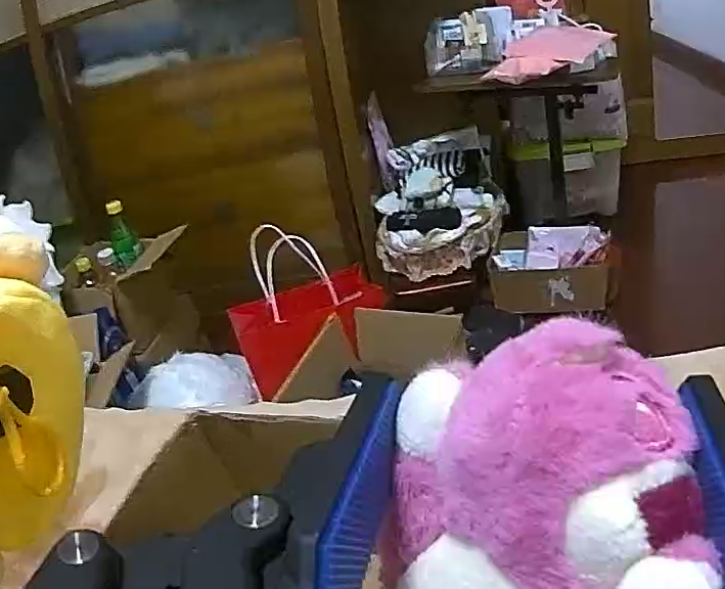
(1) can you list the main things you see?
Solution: pink plush, yellow plush, red bag, cardboard boxes, bottles, basket, clear bins
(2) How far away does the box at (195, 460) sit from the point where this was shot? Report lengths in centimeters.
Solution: 32.1 centimetres
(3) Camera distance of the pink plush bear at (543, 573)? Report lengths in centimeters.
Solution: 9.1 centimetres
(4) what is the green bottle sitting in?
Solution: an open cardboard box
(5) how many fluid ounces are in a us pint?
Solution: 16 fluid ounces
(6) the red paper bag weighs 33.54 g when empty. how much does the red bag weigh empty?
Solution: 33.54 g
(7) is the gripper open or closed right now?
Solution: it's partly open, with a pink plush between its jaws.
